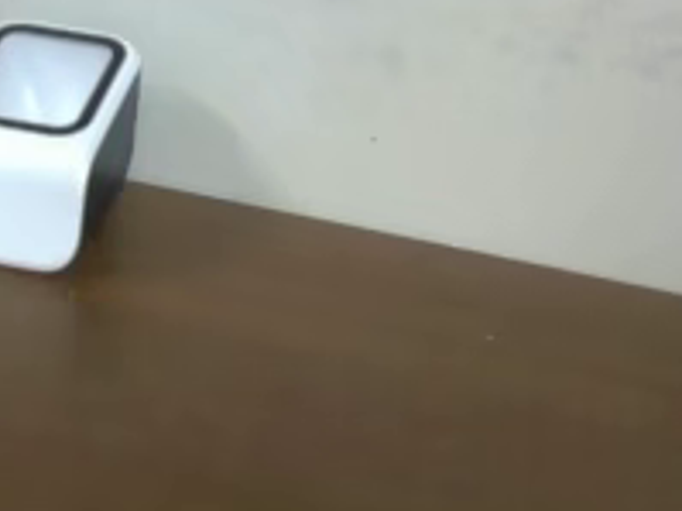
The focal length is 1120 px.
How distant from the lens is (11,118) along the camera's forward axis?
1.741ft

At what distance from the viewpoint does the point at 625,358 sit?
552 millimetres

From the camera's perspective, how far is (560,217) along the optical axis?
625mm

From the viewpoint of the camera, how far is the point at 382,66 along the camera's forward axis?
23.98 inches

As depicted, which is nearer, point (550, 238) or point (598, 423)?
point (598, 423)

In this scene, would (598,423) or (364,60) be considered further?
(364,60)

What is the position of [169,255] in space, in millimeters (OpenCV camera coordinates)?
(-90, 0, 574)

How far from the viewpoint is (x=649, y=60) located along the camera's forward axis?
0.59 meters

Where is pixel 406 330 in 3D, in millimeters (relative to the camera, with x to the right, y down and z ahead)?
(30, 37, 541)

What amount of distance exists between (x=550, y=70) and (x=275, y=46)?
14.6 centimetres

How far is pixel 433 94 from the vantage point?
2.003ft

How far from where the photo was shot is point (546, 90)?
1.968 feet

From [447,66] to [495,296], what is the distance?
124 mm

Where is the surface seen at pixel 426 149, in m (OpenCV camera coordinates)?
(0.045, -0.058, 0.622)

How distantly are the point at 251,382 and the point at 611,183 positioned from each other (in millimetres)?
245

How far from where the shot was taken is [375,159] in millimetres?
629

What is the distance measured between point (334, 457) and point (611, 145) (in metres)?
0.26

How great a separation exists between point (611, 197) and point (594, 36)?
87mm

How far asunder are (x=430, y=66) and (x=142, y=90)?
0.16 m

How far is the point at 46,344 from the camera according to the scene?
474 mm
